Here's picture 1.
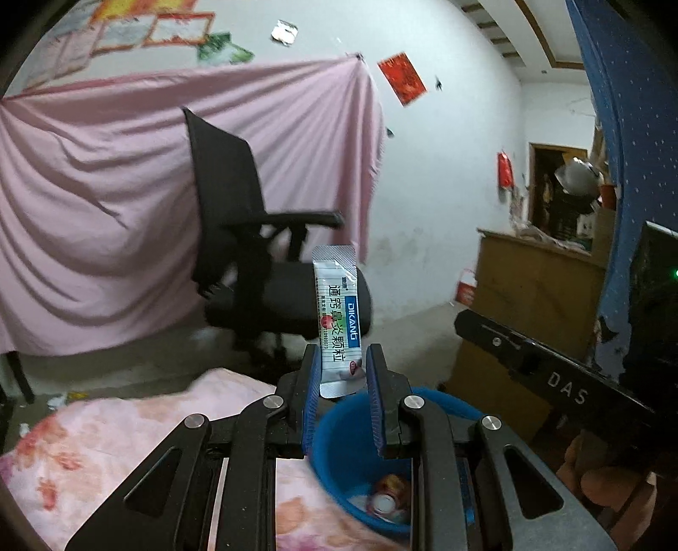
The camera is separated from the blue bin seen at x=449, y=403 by 375 mm.
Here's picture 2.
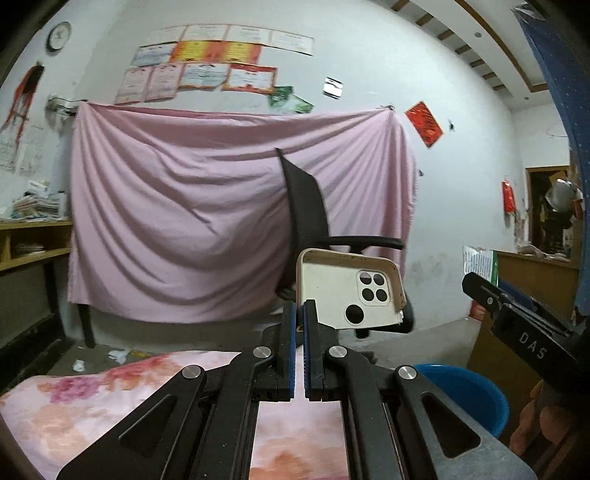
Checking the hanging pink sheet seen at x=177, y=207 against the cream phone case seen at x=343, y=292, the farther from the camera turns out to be the hanging pink sheet.
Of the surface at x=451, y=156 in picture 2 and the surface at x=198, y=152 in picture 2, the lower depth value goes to the surface at x=198, y=152 in picture 2.
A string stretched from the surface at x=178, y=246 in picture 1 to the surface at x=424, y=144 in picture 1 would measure 1516 mm.
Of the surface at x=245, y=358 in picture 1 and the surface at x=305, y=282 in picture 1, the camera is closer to the surface at x=305, y=282 in picture 1.
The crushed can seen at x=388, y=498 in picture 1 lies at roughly 380 mm from the camera.
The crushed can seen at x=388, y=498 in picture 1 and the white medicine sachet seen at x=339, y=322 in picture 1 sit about 477 mm from each other.
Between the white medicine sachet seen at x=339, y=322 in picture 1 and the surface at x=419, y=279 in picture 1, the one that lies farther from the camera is the surface at x=419, y=279 in picture 1.
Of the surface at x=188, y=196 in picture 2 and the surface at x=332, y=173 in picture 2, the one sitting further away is the surface at x=332, y=173 in picture 2.
